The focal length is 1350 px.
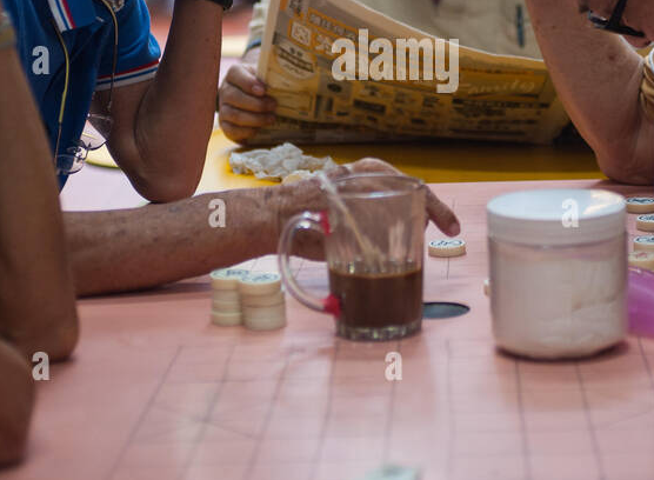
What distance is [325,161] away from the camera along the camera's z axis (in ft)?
7.83

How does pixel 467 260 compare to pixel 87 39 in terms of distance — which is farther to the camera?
pixel 87 39

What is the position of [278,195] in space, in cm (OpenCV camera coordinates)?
(-6, -5, 165)

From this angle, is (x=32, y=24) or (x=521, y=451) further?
(x=32, y=24)

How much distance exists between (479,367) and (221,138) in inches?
63.2

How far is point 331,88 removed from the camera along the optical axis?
2540 millimetres

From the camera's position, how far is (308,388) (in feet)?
4.29

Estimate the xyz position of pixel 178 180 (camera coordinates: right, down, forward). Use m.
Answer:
(-0.25, -0.10, 2.29)

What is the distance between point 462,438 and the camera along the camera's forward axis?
3.85 feet

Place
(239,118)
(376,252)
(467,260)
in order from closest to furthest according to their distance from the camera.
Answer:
(376,252) < (467,260) < (239,118)

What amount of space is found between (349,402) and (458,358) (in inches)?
6.0

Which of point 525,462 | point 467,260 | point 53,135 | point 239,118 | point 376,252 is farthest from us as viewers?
point 239,118

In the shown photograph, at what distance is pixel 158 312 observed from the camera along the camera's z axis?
5.19 ft

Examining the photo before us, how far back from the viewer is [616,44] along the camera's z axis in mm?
2212

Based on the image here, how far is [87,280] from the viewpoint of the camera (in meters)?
1.63

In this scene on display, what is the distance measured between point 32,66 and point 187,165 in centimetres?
40

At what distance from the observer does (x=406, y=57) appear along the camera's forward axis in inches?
93.1

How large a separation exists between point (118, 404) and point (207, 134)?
1.09 meters

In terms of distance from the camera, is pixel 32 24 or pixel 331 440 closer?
pixel 331 440

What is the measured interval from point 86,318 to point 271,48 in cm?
108

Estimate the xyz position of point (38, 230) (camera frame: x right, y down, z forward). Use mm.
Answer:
(-280, -11, 1328)

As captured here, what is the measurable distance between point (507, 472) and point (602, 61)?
1.23 m

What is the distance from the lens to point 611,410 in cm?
121
